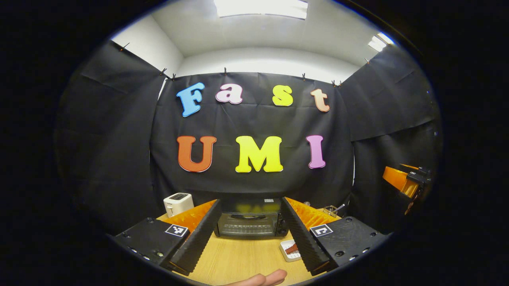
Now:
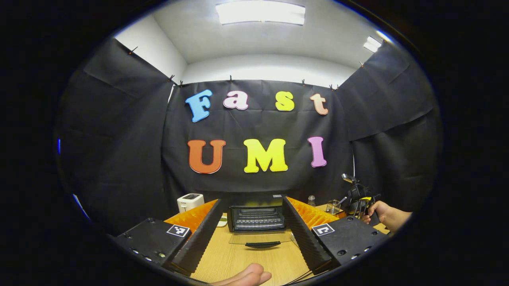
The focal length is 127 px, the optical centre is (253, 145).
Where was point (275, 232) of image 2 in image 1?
[264, 238]
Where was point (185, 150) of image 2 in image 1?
[174, 147]
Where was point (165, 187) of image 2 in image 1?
[155, 186]
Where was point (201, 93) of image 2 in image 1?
[193, 86]
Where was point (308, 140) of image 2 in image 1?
[307, 138]
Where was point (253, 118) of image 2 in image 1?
[248, 113]
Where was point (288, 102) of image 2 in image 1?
[286, 97]
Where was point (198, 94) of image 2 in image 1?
[190, 87]
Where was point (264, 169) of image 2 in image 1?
[257, 169]
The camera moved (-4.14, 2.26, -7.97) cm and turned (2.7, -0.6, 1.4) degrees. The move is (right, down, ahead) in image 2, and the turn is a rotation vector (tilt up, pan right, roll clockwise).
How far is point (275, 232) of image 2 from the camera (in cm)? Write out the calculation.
Match in image 1: (264, 238)
Lens distortion: too large to triangulate
Depth by eye ≈ 48.4 cm
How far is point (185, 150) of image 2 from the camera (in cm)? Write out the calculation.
Match in image 1: (174, 147)
Lens distortion: too large to triangulate
Depth by eye ≈ 89.8 cm
